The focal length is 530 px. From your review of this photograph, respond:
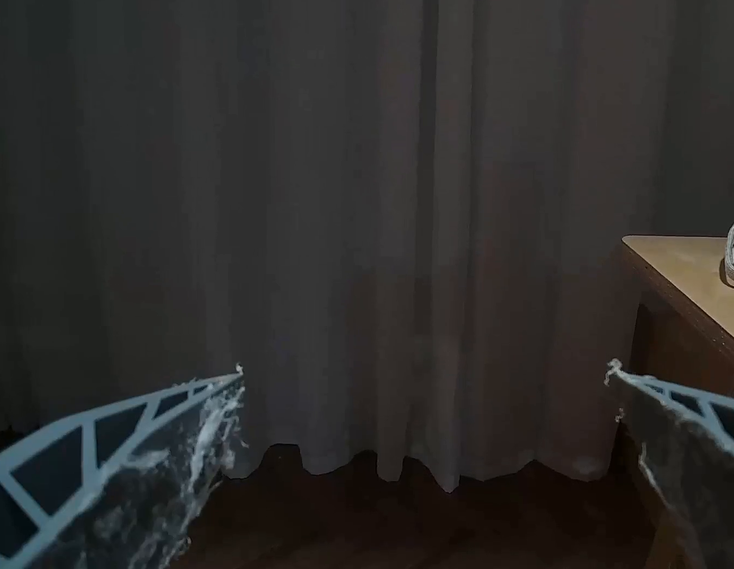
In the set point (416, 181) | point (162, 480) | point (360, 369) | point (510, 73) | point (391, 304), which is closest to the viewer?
point (162, 480)

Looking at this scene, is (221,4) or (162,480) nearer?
(162,480)

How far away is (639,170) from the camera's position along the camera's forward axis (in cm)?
99.6

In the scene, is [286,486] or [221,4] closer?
[221,4]

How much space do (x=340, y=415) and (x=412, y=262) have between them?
16.72 inches

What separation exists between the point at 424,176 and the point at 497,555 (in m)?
0.78

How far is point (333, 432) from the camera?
127.8cm

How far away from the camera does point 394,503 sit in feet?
3.90

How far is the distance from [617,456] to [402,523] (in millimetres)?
556

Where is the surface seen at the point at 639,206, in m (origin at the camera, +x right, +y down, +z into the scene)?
(0.560, -0.157, 1.019)

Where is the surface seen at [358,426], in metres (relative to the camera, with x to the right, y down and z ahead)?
(-0.026, 0.344, 1.296)

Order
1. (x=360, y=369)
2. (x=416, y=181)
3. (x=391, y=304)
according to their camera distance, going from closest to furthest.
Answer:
(x=416, y=181) < (x=391, y=304) < (x=360, y=369)

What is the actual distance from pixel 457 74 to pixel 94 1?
0.73 metres

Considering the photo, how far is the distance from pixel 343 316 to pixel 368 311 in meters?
0.06

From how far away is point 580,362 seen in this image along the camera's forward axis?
1.15m

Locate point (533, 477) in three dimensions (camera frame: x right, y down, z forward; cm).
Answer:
(38.7, 46.6, 123.4)

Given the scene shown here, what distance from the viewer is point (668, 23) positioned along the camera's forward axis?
891mm

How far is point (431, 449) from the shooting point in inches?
48.68

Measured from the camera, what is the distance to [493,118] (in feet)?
3.18

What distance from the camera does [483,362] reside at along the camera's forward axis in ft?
3.72

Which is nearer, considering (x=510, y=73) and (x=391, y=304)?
(x=510, y=73)

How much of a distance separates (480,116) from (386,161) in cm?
20.1

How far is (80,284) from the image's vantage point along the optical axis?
121.2cm
